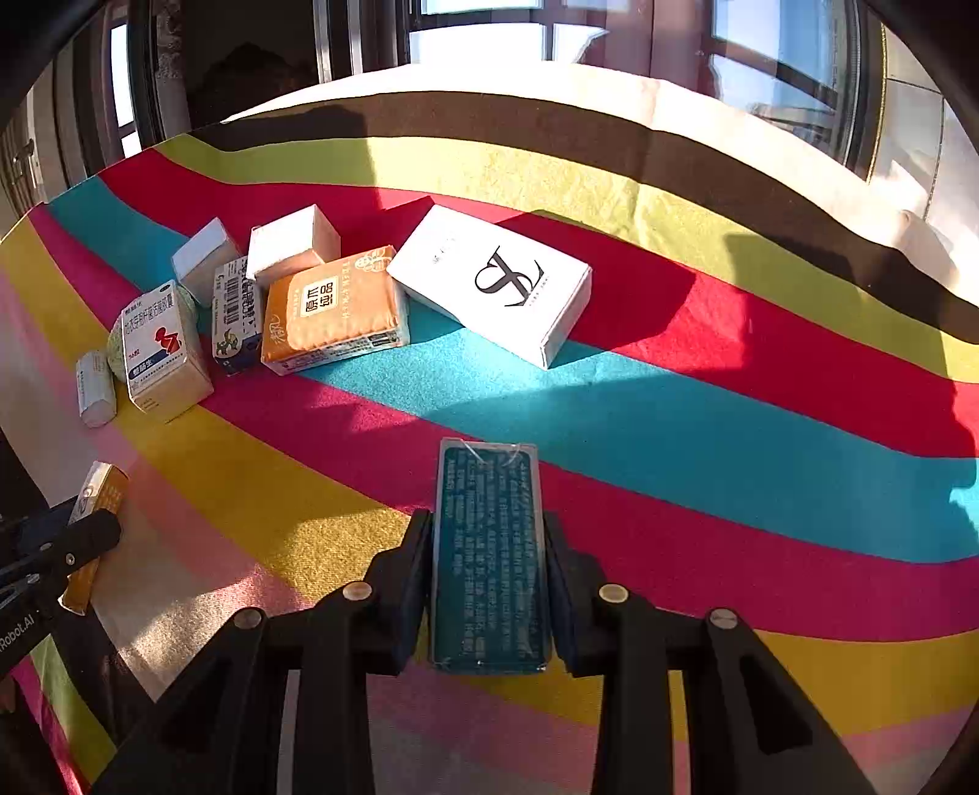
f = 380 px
* **breadth of the teal box seen at (491,625) (m):** 0.029
* **the large white box seen at (168,379) / the teal box seen at (491,625) distance (m):** 0.184
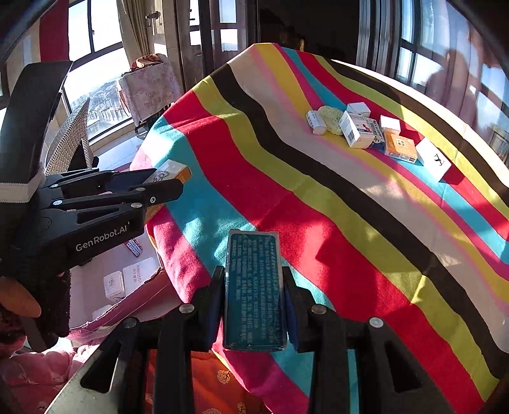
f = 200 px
* **the small white cube box seen at (359,108) / the teal box seen at (255,325) distance (m):** 0.432
